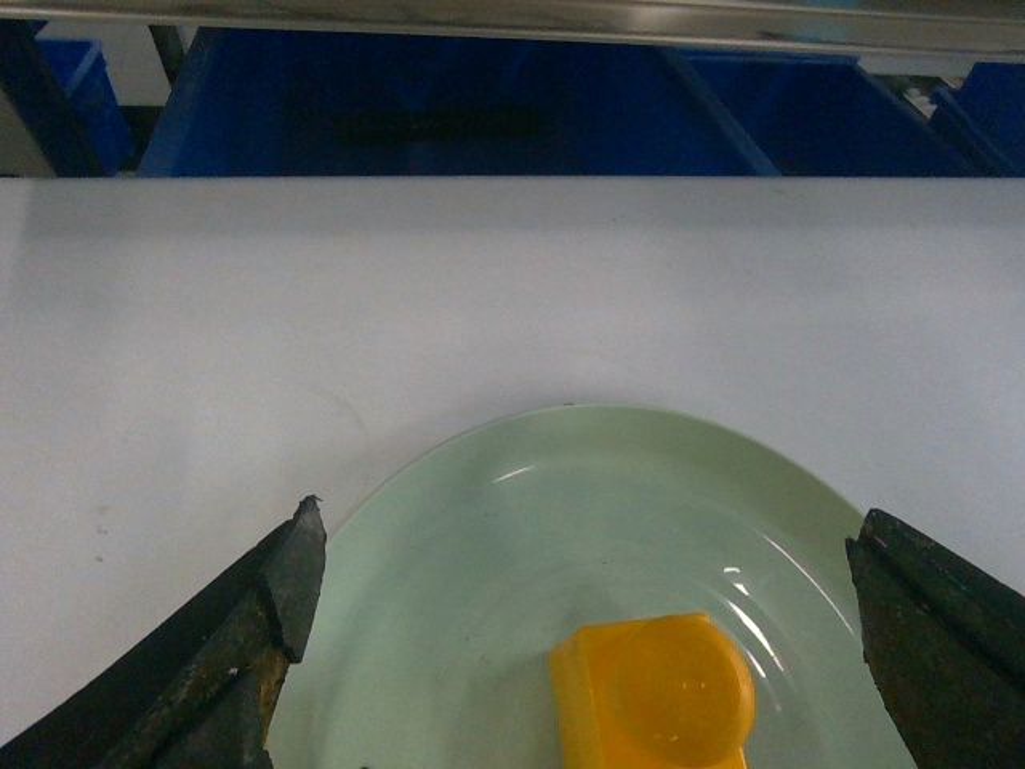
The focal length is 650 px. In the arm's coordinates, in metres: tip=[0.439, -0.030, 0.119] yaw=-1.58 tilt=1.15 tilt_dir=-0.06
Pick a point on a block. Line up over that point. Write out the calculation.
Block: pixel (659, 699)
Going straight down, the gripper lands at: (529, 667)
Gap right in the image ≈ 0.016 m
Gap up in the image ≈ -0.017 m
Image right, in the arm's axes = (cos(yaw), sin(yaw)) = (cos(-1.58), sin(-1.58)) = (-0.009, -1.000)
Image up, in the arm's axes = (-sin(yaw), cos(yaw)) = (1.000, -0.009)
Move = gap right × image right + gap up × image up = 0.016 × (-0.009, -1.000) + (-0.017) × (1.000, -0.009) = (-0.017, -0.016) m
Goal = tip + move = (0.439, -0.030) + (-0.017, -0.016) = (0.422, -0.046) m
Distance to move = √((-0.017)² + (-0.016)²) = 0.023 m
Lined up to begin with (within 0.02 m)? 0.023 ≥ 0.02, so no
